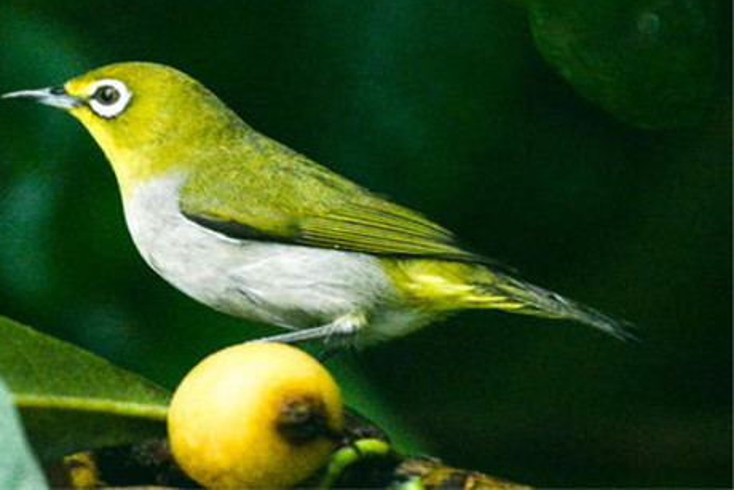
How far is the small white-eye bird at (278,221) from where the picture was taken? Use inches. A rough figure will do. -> 12 in
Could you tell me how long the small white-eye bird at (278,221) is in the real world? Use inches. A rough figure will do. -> 4 in
